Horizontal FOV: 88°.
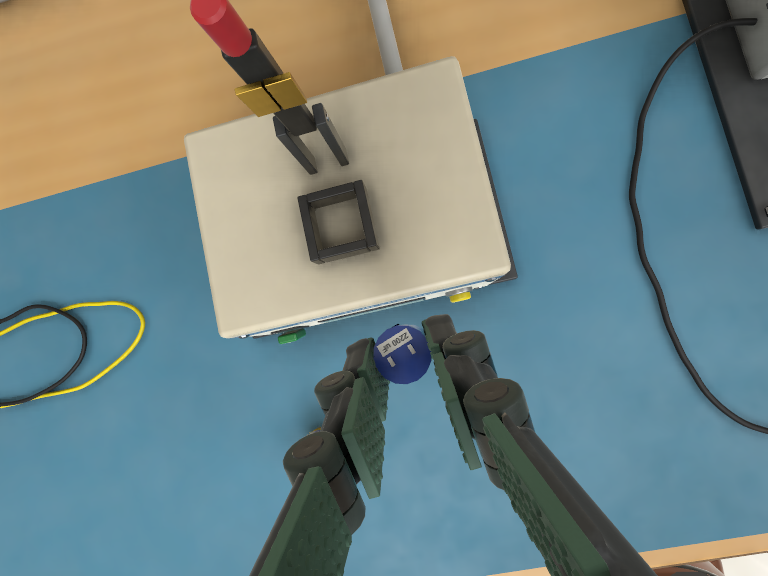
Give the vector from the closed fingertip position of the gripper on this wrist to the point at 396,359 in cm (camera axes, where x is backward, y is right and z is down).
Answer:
(-0.3, -0.4, -0.4)

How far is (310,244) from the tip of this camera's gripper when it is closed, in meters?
0.117

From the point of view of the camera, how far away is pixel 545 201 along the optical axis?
1.166 feet

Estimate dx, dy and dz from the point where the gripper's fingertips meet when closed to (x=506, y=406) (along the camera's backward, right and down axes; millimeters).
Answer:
(68, 21, -5)

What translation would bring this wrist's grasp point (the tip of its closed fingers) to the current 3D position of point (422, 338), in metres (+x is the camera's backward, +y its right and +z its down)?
(-0.003, 0.007, -0.013)

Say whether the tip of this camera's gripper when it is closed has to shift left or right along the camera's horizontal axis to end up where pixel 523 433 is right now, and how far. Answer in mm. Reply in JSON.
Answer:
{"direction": "right", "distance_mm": 24}

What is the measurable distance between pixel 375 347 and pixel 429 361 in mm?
24

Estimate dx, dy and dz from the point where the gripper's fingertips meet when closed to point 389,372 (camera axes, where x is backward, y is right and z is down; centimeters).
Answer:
(-0.3, -0.7, 0.1)

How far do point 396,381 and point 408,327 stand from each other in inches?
0.92

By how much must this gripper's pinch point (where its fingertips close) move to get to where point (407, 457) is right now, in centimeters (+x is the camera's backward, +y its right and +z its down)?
(-18.8, 1.1, 11.6)

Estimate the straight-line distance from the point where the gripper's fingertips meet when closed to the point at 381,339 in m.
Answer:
0.017

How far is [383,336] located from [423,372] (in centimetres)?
2.3

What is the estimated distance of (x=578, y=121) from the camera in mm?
357

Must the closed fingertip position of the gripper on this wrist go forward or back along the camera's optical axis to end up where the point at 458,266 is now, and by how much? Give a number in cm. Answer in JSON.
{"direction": "forward", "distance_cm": 8.6}

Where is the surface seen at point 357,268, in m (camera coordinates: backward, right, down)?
(-0.260, -0.017, -0.013)

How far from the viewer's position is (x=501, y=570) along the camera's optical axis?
33.8cm

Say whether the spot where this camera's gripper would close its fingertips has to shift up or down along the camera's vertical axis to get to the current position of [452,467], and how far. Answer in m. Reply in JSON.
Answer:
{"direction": "down", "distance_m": 0.122}

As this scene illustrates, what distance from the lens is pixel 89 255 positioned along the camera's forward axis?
40.9cm

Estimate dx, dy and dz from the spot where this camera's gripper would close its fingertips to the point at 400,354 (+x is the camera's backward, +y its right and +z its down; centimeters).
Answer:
(-0.3, -0.2, -0.6)

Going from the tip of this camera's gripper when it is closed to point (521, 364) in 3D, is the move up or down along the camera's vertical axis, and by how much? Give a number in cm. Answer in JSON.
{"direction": "down", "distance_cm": 3.2}
